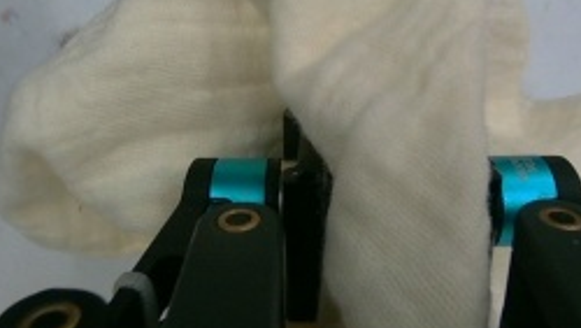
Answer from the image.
The point at (275, 1) closer than the point at (465, 154)?
No
What distance separates the cloth near (335, 96) from the camera? Answer in a sentence.
Its depth is about 8.8 cm.
The point at (210, 15) and the cloth near (335, 96): distance? Tell me briefly.
approx 4.2 cm
Is the point at (163, 3) in excess of 6 cm from the lens?
Yes
